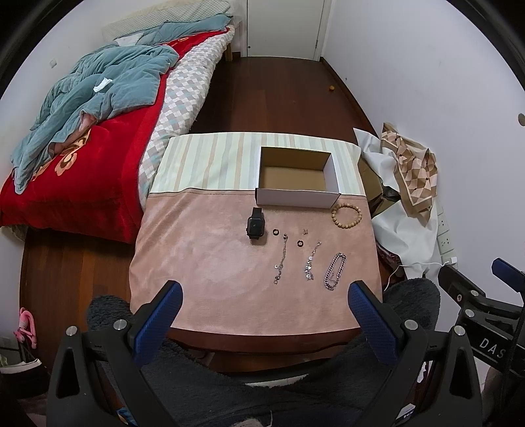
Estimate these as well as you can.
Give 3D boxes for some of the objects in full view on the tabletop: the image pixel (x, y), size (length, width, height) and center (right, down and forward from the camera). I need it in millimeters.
white cardboard box: [289, 177]; [186, 140, 72]; [81, -83, 456] mm

